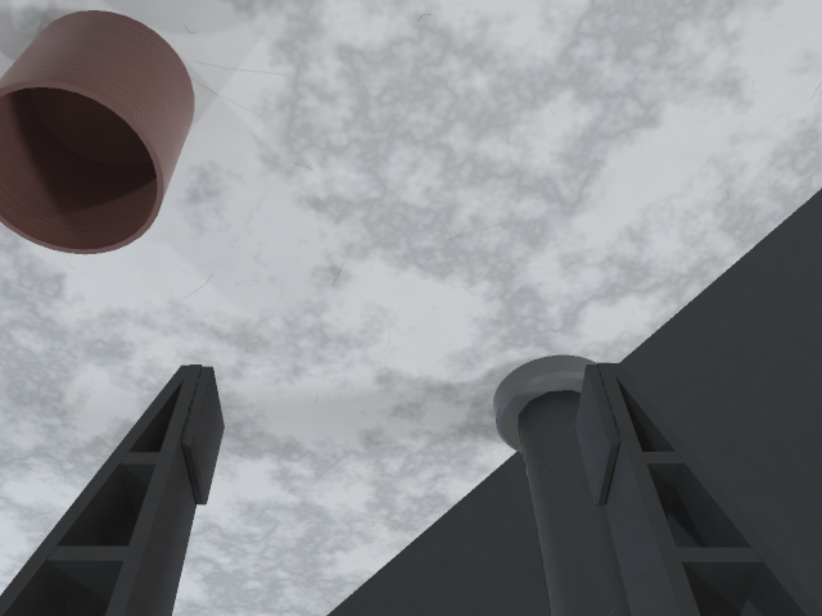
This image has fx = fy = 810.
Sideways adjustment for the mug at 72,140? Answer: 18.2cm to the left, more or less.
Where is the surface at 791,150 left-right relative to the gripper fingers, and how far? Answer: Maybe 23.2cm to the right.
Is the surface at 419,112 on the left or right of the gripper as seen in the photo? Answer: Right, judging by the image.
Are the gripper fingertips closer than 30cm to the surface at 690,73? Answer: No
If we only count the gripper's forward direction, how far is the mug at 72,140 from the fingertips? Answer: About 30.8cm, forward only.
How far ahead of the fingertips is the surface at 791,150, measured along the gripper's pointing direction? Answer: Roughly 32.4cm.
